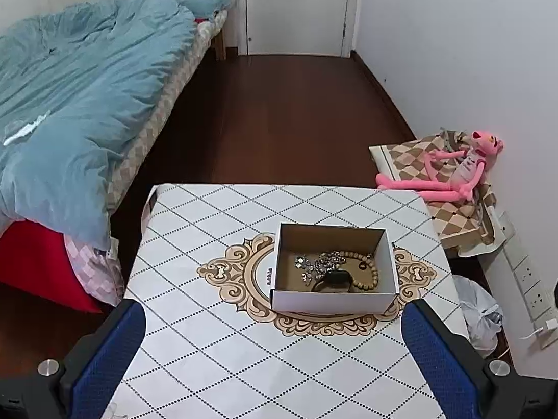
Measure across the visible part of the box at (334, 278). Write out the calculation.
Physical span ≈ 13.9 cm
Edge pixels: (333, 314), (338, 226)
Span in pixels = √((338 - 333)² + (314 - 226)²) = 88 px
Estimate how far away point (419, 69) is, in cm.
131.8
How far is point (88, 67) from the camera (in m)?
0.884
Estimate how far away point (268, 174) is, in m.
1.362
